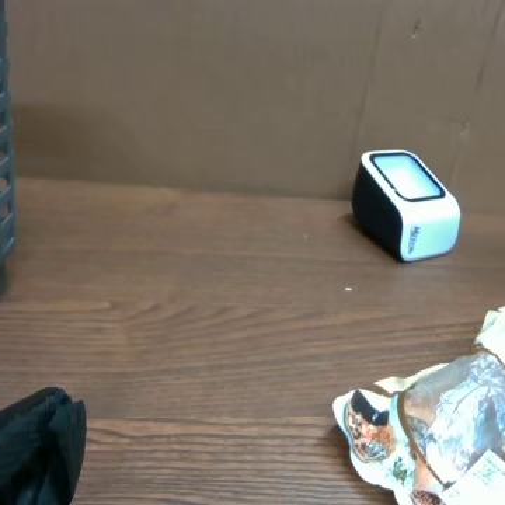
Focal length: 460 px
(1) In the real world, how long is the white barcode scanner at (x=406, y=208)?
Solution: 14.4 centimetres
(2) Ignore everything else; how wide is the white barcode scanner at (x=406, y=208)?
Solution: 10.3 centimetres
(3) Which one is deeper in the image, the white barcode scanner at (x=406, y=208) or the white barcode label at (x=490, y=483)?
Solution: The white barcode scanner
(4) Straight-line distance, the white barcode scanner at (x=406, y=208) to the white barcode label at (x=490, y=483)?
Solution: 30.0 centimetres
